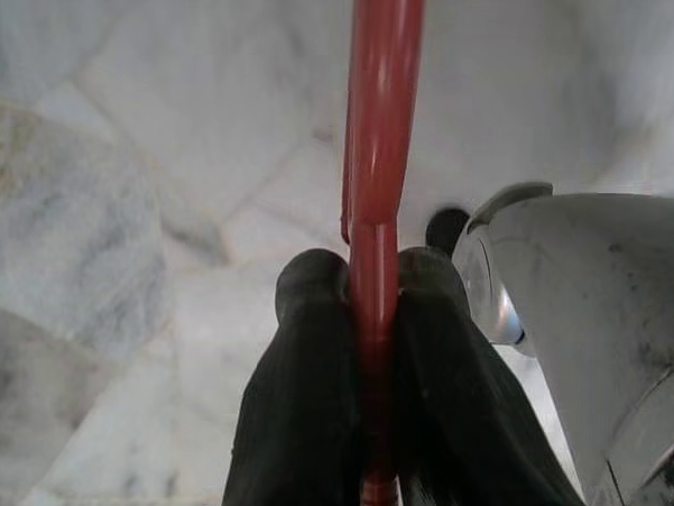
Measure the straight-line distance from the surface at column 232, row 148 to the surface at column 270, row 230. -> 12.4 cm.
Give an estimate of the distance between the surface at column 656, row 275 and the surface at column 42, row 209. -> 77.3 cm.
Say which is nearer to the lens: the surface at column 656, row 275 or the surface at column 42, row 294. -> The surface at column 656, row 275.
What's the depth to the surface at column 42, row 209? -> 67.8 cm.
